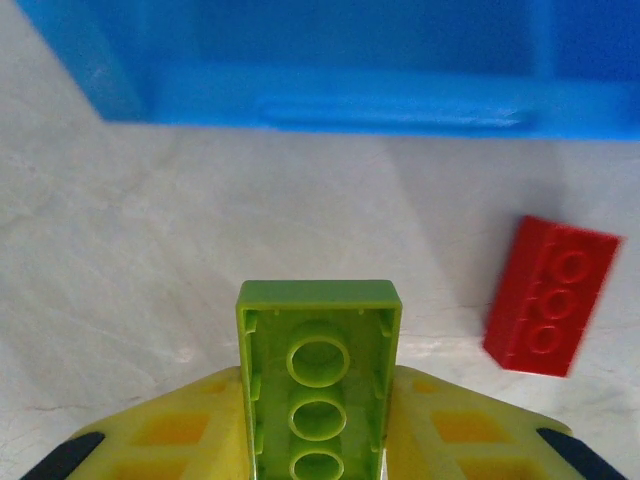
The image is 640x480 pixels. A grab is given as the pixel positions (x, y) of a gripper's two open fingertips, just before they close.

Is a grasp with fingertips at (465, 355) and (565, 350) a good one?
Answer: Yes

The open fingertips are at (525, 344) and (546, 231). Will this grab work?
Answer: No

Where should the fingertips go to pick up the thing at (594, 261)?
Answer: [[463, 250], [604, 315]]

